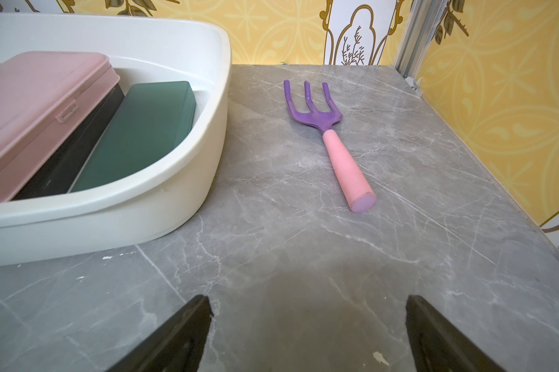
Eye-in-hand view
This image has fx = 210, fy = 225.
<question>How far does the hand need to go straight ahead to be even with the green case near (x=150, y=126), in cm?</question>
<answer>~15.6 centimetres.</answer>
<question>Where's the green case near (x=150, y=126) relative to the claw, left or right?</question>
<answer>Left.</answer>
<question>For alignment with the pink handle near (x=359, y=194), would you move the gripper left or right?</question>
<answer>Right.</answer>
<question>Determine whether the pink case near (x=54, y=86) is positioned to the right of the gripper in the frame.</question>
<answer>No.</answer>
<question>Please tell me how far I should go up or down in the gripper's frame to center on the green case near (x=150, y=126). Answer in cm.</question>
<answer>4.4 centimetres up.</answer>
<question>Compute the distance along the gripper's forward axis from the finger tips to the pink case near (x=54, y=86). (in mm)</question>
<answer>~151 millimetres.</answer>
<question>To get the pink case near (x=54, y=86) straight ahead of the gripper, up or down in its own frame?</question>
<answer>Up.</answer>
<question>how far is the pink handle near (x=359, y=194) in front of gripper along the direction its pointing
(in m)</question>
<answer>~0.106 metres.</answer>
